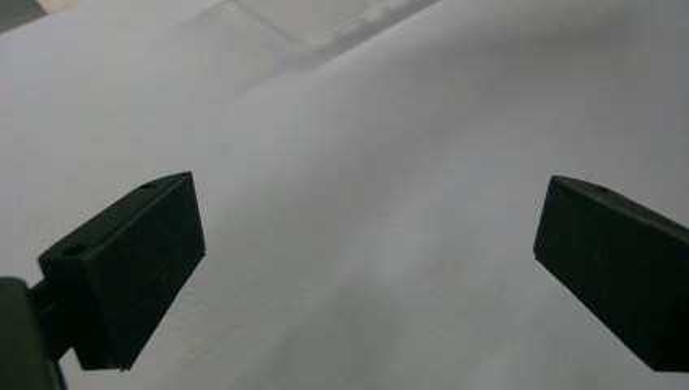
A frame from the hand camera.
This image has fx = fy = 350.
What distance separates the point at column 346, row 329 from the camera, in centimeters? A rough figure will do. 14
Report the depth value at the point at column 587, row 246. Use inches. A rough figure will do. 3
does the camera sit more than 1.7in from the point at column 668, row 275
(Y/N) Y
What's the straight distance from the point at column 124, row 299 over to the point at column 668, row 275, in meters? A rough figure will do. 0.10
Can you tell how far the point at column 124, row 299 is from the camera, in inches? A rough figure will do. 3
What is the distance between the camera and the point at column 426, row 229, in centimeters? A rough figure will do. 16
